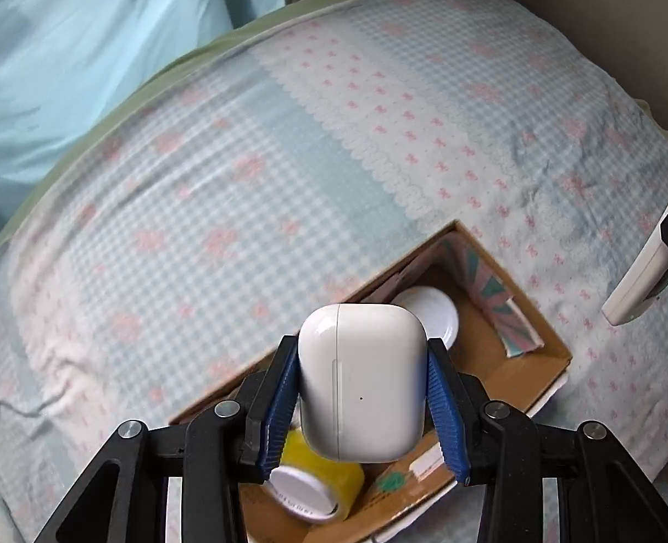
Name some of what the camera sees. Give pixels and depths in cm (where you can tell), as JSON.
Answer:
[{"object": "white case", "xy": [362, 381], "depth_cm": 10.4}, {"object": "white lid", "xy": [432, 312]}, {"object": "bed", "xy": [199, 210], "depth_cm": 37.6}, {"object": "blue curtain", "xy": [61, 34]}, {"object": "box", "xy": [539, 364]}]

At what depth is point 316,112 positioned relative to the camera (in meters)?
0.41

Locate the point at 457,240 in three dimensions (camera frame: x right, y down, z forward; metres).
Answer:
(0.112, -0.028, 0.294)

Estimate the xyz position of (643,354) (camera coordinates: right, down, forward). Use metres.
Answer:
(0.434, 0.118, 0.319)

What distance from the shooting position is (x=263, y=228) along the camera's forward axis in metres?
0.37

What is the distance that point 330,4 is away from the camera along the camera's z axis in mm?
512

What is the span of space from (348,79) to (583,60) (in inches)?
21.81

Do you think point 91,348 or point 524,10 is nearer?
point 91,348

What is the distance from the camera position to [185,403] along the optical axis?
0.32 metres

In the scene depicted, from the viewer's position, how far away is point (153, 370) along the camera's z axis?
1.066 feet

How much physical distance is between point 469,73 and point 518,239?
316 mm

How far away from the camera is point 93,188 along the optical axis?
38.6 cm

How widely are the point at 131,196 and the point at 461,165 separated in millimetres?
433

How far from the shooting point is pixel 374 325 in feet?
0.35

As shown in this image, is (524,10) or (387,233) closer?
(387,233)

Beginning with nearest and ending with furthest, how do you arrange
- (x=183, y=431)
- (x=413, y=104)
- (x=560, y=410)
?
1. (x=183, y=431)
2. (x=560, y=410)
3. (x=413, y=104)

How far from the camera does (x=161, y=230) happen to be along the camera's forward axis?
0.37 meters

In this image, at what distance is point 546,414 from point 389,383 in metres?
0.32
